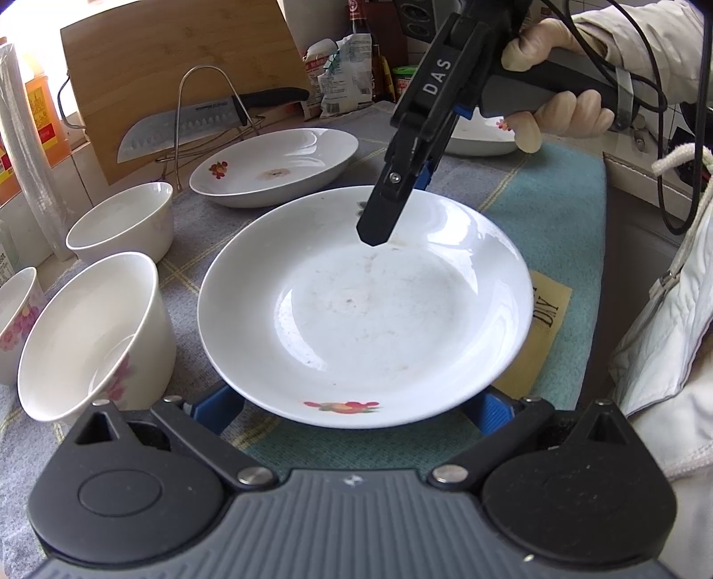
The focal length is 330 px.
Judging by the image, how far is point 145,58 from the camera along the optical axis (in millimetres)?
275

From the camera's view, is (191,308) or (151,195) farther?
(151,195)

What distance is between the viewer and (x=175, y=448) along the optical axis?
0.251ft

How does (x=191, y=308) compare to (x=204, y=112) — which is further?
(x=204, y=112)

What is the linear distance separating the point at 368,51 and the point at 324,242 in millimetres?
487

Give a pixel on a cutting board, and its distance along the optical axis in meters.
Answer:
(178,67), 0.311 meters

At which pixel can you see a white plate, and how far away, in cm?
(366,311), 18.5 cm

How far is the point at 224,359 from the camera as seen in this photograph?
0.14 metres

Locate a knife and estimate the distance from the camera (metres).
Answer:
(200, 120), 0.352 metres

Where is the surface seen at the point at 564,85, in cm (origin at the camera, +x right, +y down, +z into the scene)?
(12.0, -12.0, 13.1)

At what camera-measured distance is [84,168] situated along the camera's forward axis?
0.32 m

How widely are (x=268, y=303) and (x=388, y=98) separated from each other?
554 mm

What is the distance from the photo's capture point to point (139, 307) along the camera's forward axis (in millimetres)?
173

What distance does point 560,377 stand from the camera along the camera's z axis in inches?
5.64

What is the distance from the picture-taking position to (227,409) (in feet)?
0.38

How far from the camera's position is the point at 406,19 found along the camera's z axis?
176 millimetres

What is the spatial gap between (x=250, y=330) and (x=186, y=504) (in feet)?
0.41

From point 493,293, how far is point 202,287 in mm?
153

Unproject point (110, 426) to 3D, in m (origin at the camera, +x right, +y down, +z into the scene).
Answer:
(-0.070, 0.037, 0.072)

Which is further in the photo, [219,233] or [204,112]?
[204,112]
